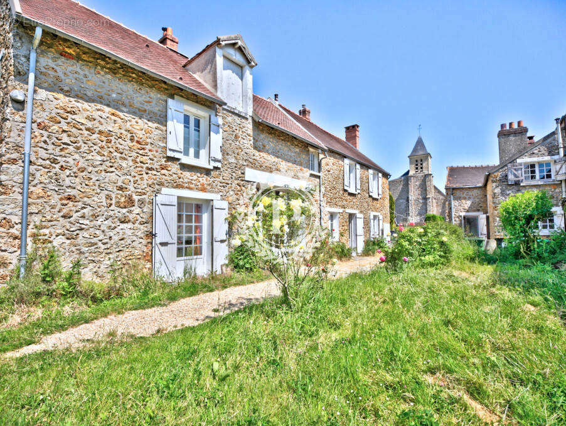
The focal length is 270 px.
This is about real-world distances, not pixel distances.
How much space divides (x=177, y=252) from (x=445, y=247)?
20.8 ft

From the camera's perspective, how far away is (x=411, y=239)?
6398 millimetres

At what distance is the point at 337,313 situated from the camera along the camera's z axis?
334cm

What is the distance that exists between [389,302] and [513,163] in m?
16.9

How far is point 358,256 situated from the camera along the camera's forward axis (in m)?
11.7

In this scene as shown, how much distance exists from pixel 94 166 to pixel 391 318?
17.6 ft

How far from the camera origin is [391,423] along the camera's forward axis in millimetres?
1697

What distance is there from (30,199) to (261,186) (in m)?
5.22

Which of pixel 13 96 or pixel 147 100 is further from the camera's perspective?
pixel 147 100

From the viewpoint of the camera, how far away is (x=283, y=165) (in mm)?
9242

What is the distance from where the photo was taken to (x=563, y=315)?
3049mm

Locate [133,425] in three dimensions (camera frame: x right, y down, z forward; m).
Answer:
(-0.93, 1.32, 1.71)

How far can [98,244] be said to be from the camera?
487 centimetres

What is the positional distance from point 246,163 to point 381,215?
994 centimetres

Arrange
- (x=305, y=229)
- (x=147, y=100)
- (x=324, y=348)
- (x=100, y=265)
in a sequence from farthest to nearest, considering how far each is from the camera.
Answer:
(x=147, y=100) → (x=100, y=265) → (x=305, y=229) → (x=324, y=348)

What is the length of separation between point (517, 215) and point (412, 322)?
234 inches

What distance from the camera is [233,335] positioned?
9.38ft

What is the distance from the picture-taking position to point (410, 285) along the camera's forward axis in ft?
14.1

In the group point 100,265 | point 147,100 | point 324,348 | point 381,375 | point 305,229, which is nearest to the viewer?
point 381,375

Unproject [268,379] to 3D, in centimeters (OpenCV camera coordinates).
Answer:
(-12, 130, 214)

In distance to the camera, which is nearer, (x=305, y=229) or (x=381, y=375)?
(x=381, y=375)

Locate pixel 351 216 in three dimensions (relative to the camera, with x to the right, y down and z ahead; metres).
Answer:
(3.19, 0.16, 12.69)

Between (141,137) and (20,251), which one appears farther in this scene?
(141,137)
